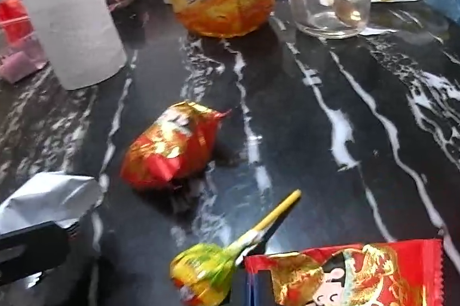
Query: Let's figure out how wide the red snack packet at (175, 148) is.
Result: Approx. 3.6 centimeters.
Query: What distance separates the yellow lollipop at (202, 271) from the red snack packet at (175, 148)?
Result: Approx. 6.9 centimeters.
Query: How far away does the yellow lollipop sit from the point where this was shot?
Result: Approx. 12.6 centimeters.
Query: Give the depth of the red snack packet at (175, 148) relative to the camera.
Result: Approx. 16.6 centimeters.
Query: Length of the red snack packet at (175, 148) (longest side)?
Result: Approx. 6.0 centimeters.
